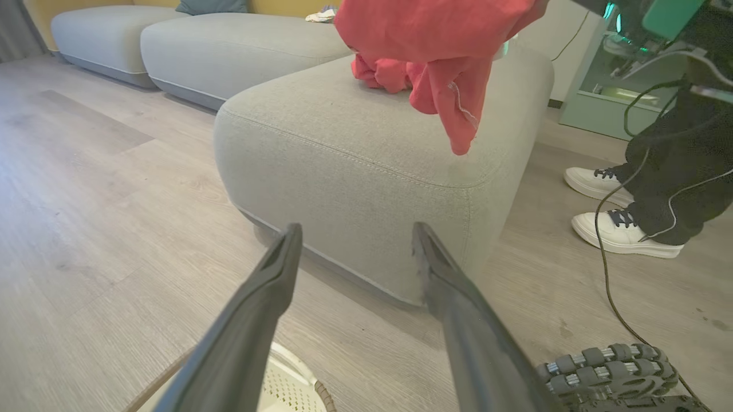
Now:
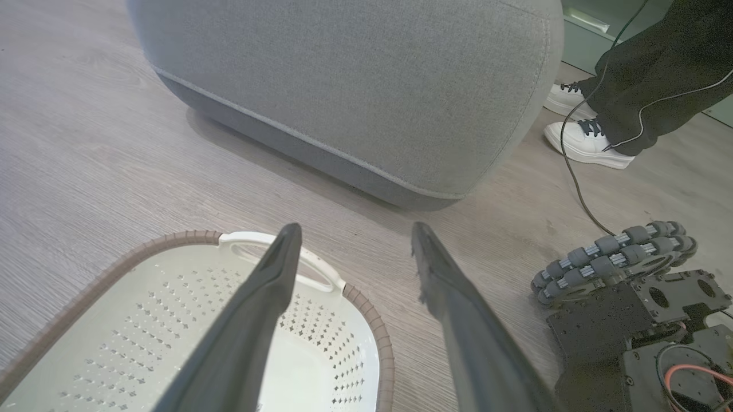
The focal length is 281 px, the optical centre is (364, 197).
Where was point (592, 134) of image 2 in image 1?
[623, 225]
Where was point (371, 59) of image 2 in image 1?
[351, 214]
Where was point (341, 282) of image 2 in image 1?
[313, 380]
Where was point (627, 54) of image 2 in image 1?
[650, 143]
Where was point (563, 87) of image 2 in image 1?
[597, 173]
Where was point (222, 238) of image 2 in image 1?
hidden
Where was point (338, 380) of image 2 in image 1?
out of view
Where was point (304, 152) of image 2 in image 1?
[324, 262]
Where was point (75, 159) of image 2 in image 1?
[179, 262]
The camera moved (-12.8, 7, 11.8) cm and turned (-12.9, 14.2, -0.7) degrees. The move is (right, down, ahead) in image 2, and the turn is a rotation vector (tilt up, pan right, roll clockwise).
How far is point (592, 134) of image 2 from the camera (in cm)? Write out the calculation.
In image 1: (623, 225)
Lens distortion: too large to triangulate
Estimated depth: about 72.0 cm
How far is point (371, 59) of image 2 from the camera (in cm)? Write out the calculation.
In image 1: (351, 214)
Lens distortion: small
Corrected for the turn = (351, 214) rotated by (12.9, -14.2, 0.7) degrees = (278, 149)
Shift in x = 278 - 371 = -93 px
Pixels from centre = 278 - 364 = -86 px
Depth = (focal length * move right - pixels from centre * move ahead) / shift = (281 * (-12.8) - (-86) * 11.8) / (-93) = (-3596.8 - (-1014.8)) / (-93) = -2582 / (-93) = 27.8 cm
